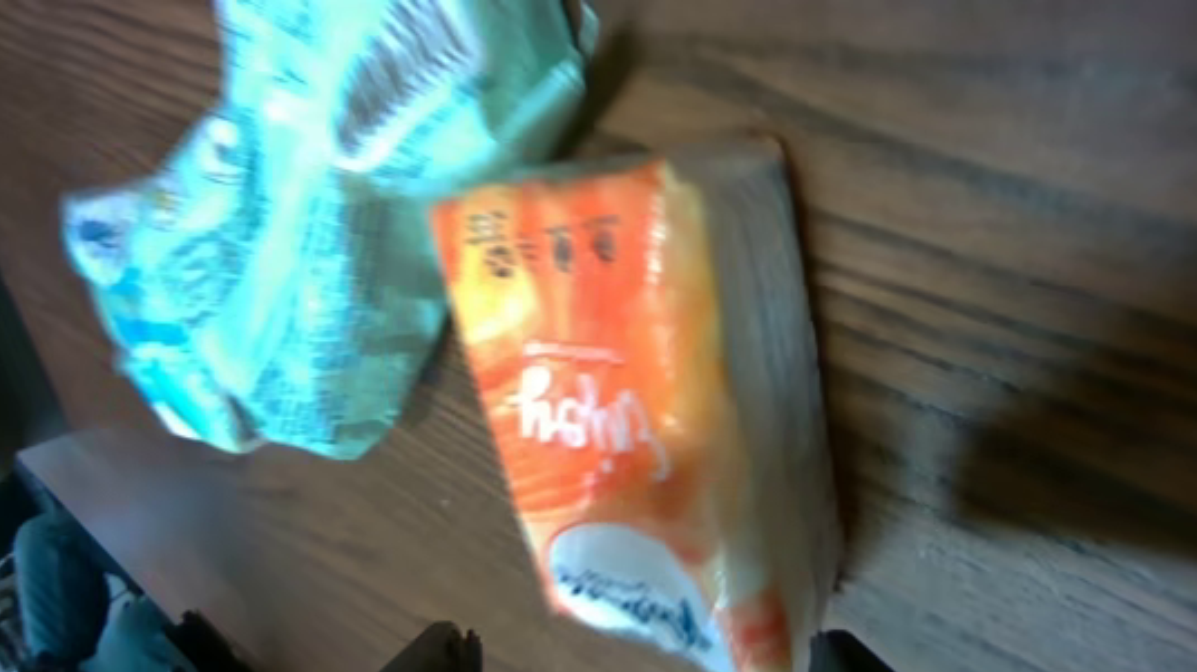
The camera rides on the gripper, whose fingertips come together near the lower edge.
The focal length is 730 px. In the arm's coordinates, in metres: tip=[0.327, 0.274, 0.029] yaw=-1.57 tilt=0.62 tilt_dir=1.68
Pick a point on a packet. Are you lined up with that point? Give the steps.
Packet: pixel (624, 260)
Going straight down, the gripper lands at: (692, 626)
Offset right in the picture ~ -0.013 m
Offset up in the picture ~ 0.049 m
Picture right, in the arm's axes = (cos(yaw), sin(yaw)) = (cos(-1.57), sin(-1.57)) = (0.001, -1.000)
Picture up, in the arm's axes = (-sin(yaw), cos(yaw)) = (1.000, 0.001)
Move = offset right * picture right + offset up * picture up = -0.013 * (0.001, -1.000) + 0.049 * (1.000, 0.001) = (0.049, 0.013) m
New position = tip + move = (0.327, 0.274) + (0.049, 0.013) = (0.376, 0.287) m
Distance to move = sqrt(0.049**2 + 0.013**2) = 0.051 m
Lined up (within 0.02 m)? 0.051 >= 0.02, so no
